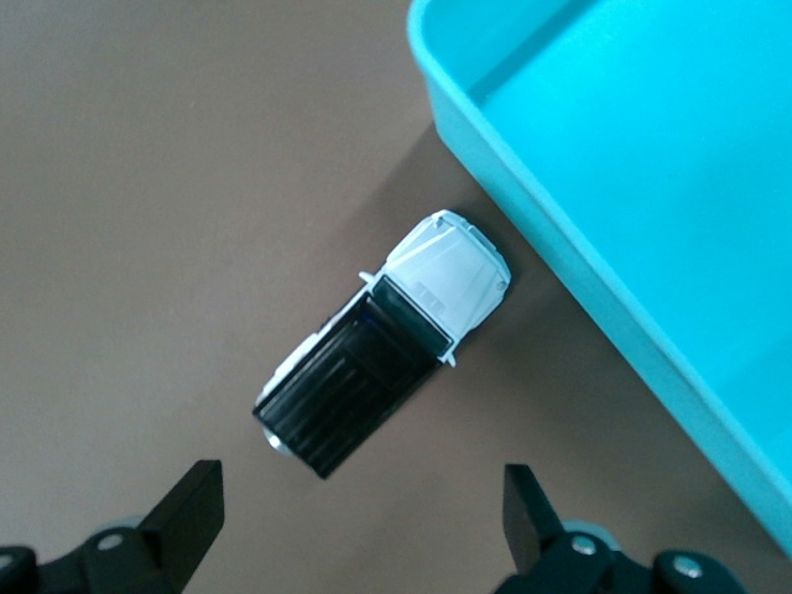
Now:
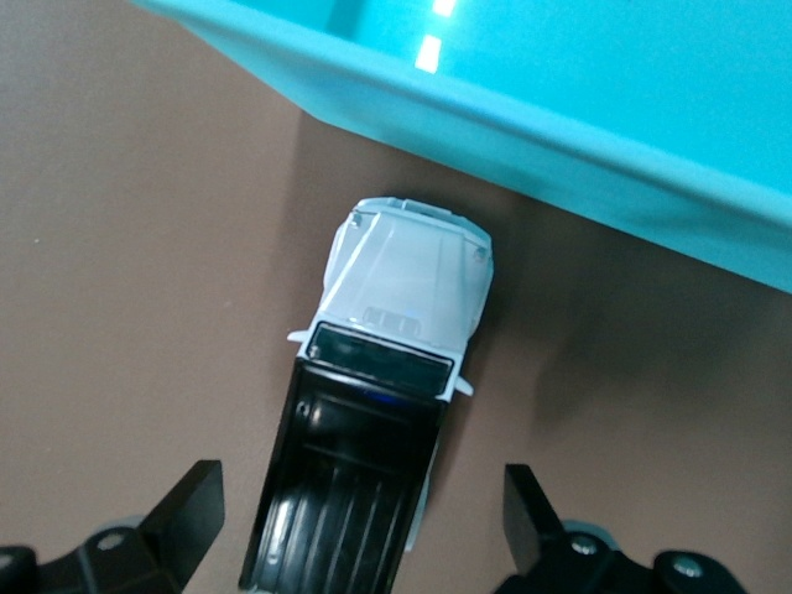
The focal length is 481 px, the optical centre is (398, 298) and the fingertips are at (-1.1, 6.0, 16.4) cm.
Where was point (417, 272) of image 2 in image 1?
[459, 277]
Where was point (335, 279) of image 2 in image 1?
[405, 252]
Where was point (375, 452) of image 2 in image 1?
[386, 371]
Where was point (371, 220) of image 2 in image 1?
[447, 229]
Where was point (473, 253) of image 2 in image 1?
[498, 282]
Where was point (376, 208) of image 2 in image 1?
[453, 222]
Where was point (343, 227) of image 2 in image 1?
[427, 222]
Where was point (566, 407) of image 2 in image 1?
[497, 406]
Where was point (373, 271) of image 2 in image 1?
[432, 261]
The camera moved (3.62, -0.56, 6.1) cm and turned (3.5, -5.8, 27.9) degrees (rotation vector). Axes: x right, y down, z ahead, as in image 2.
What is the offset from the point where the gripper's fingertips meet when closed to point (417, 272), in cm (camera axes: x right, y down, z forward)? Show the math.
In image 1: (459, 277)
Lens distortion: small
Without the rotation = (459, 277) rotated by (-3.5, 5.8, -27.9) degrees = (497, 267)
Disparity in x = 497 - 417 = 80 px
Pixels from centre = 497 - 398 = 99 px
Depth = (focal length · move right - pixels from centre · move ahead) / disparity = (481 · 3.62 - 99 · 6.1) / 80 = (1741.22 - 603.9) / 80 = 1137.32 / 80 = 14.2 cm
Right of the camera = (x - centre x) · depth / focal length = (417 - 398) · 14.2 / 481 = 0.6 cm
Down from the camera = (y - centre y) · depth / focal length = (272 - 298) · 14.2 / 481 = -0.8 cm
From the fingertips = (right, down, depth) - fingertips = (0.6, -0.8, 14.2) - (-1.1, 6.0, 16.4) = (1.7, -6.8, -2.2) cm
Would the fingertips close on that exact spot? no
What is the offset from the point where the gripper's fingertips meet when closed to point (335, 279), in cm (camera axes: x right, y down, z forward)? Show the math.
In image 1: (405, 252)
Lens distortion: small
Without the rotation = (405, 252) rotated by (-3.5, 5.8, -27.9) degrees = (437, 271)
Disparity in x = 437 - 335 = 102 px
Pixels from centre = 437 - 398 = 39 px
Depth = (focal length · move right - pixels from centre · move ahead) / disparity = (481 · 3.62 - 39 · 6.1) / 102 = (1741.22 - 237.9) / 102 = 1503.32 / 102 = 14.7 cm
Right of the camera = (x - centre x) · depth / focal length = (335 - 398) · 14.7 / 481 = -1.9 cm
Down from the camera = (y - centre y) · depth / focal length = (279 - 298) · 14.7 / 481 = -0.6 cm
From the fingertips = (right, down, depth) - fingertips = (-1.9, -0.6, 14.7) - (-1.1, 6.0, 16.4) = (-0.8, -6.6, -1.7) cm
Would the fingertips close on that exact spot? no
